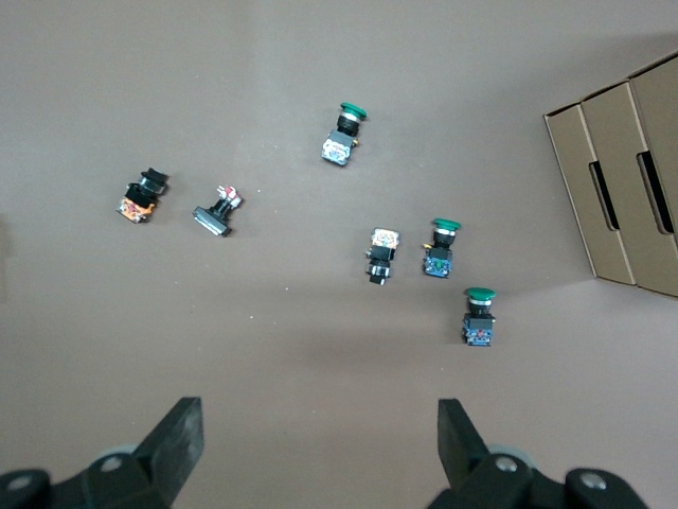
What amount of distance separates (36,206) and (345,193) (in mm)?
451

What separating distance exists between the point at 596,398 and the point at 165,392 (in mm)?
645

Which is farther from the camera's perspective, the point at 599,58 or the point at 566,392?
the point at 566,392

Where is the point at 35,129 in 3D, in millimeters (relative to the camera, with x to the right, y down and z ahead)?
(-437, -180, 580)

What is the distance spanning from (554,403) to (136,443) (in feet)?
2.093

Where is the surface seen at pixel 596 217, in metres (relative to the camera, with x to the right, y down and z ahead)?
(0.332, -0.050, 0.529)

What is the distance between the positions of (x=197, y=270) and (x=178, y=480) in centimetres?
49.5

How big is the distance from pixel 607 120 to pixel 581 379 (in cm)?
37.0

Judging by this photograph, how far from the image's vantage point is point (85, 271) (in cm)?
60.0

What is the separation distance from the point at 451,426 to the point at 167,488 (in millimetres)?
88

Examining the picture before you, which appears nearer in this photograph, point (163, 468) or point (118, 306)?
point (163, 468)

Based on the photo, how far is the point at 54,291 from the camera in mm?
604

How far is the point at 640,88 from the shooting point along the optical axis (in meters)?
0.388

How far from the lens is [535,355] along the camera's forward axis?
1.964 feet

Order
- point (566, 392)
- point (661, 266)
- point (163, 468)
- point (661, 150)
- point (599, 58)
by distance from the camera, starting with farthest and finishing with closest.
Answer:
point (566, 392) → point (599, 58) → point (661, 266) → point (661, 150) → point (163, 468)

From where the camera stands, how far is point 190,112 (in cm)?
57.3

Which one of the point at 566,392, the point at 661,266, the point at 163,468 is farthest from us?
the point at 566,392

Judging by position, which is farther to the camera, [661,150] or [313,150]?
[313,150]

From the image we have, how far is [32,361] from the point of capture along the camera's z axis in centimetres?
61.7

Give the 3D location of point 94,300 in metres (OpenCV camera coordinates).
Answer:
(-0.367, 0.066, 0.604)

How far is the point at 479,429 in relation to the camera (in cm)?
61.2

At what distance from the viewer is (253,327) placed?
1.980ft

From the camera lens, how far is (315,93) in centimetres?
56.7
